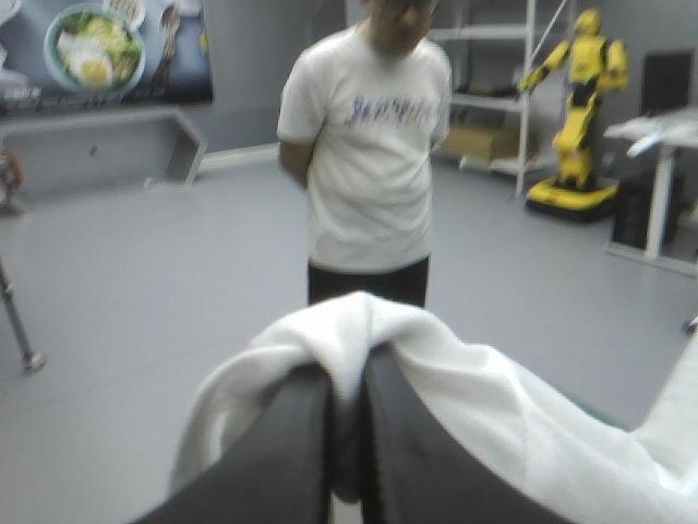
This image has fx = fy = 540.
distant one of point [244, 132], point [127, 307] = point [244, 132]
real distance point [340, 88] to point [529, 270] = 2.3 m
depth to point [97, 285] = 3.3 m
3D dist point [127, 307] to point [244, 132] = 3.1 m
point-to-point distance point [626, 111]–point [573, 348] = 2.5 m
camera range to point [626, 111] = 4.2 m
